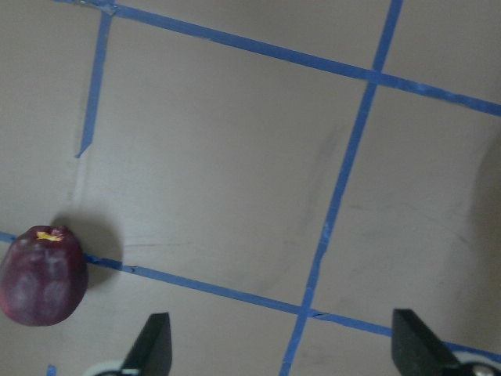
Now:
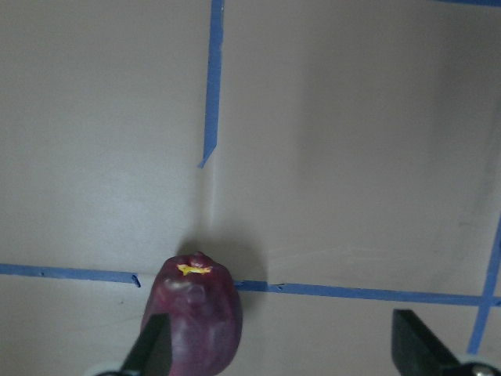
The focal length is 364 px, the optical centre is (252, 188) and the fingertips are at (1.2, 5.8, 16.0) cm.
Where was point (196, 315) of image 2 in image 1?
[35, 272]
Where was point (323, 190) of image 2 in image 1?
[176, 194]
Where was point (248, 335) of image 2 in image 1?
[94, 303]
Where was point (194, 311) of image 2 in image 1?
[34, 268]
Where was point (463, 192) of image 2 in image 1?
[289, 216]
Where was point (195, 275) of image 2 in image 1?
[45, 240]
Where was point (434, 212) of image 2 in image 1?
[265, 228]
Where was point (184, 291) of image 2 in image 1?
[30, 251]
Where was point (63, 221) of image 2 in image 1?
out of view
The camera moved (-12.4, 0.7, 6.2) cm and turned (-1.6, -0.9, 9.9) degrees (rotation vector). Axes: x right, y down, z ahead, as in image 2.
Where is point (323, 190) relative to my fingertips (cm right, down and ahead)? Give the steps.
Match in image 1: (176, 194)
Lens distortion: small
Corrected for the turn = (176, 194) rotated by (1.6, 0.9, -9.9) degrees = (183, 196)
Shift in x = 183 - 323 = -140 px
Pixels from centre = 183 - 252 = -69 px
Depth = (focal length · move right - pixels from centre · move ahead) / shift = (364 · (-12.4) - (-69) · 6.2) / (-140) = (-4513.6 - (-427.8)) / (-140) = -4085.8 / (-140) = 29.2 cm
Right of the camera = (x - centre x) · depth / focal length = (323 - 252) · 29.2 / 364 = 5.7 cm
Down from the camera = (y - centre y) · depth / focal length = (190 - 188) · 29.2 / 364 = 0.2 cm
From the fingertips = (right, down, depth) - fingertips = (5.7, 0.2, 29.2) - (1.2, 5.8, 16.0) = (4.5, -5.6, 13.2) cm
Between the fingers? no
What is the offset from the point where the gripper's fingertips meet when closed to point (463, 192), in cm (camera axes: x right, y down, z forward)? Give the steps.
Match in image 1: (289, 216)
Lens distortion: small
Corrected for the turn = (289, 216) rotated by (1.6, 0.9, -9.9) degrees = (298, 199)
Shift in x = 298 - 463 = -165 px
Pixels from centre = 298 - 252 = 46 px
Depth = (focal length · move right - pixels from centre · move ahead) / shift = (364 · (-12.4) - 46 · 6.2) / (-165) = (-4513.6 - 285.2) / (-165) = -4798.8 / (-165) = 29.1 cm
Right of the camera = (x - centre x) · depth / focal length = (463 - 252) · 29.1 / 364 = 16.9 cm
Down from the camera = (y - centre y) · depth / focal length = (192 - 188) · 29.1 / 364 = 0.3 cm
From the fingertips = (right, down, depth) - fingertips = (16.9, 0.3, 29.1) - (1.2, 5.8, 16.0) = (15.7, -5.5, 13.1) cm
Between the fingers? no
